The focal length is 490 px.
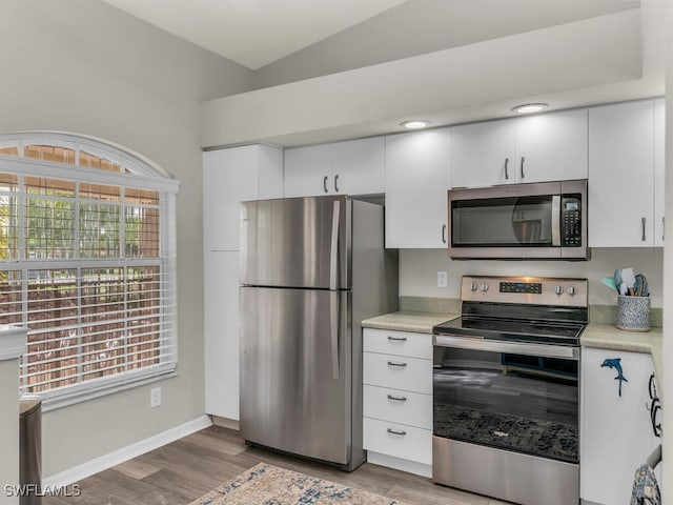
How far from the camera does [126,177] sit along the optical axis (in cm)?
308

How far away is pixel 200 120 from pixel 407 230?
172 cm

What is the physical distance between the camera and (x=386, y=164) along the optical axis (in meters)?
3.16

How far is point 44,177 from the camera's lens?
8.73 feet

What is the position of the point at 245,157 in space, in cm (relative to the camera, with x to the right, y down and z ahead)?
(-64, -67, 342)

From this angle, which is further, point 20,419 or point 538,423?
point 538,423

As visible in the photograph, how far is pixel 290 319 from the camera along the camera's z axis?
3025mm

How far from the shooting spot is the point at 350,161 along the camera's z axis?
10.8 feet

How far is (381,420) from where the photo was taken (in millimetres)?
2928

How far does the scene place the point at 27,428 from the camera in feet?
6.35

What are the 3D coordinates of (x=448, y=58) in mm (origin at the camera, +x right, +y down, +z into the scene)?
(603, -1044, 2631)

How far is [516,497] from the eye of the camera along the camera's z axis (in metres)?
2.51

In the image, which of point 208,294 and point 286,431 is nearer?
point 286,431

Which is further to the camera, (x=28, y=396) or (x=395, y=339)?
(x=395, y=339)

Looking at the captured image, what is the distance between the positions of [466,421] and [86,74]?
2904mm

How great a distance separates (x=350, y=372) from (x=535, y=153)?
1.63m

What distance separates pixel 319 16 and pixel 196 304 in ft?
7.14

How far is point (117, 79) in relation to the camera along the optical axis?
118 inches

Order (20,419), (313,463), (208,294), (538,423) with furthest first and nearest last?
(208,294)
(313,463)
(538,423)
(20,419)

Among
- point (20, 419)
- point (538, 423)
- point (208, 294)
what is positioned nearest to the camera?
point (20, 419)

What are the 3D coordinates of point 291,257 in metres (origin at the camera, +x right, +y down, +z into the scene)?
(-0.28, 0.03, 3.02)

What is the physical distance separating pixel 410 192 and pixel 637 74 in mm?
1314

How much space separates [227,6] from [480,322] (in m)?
2.51
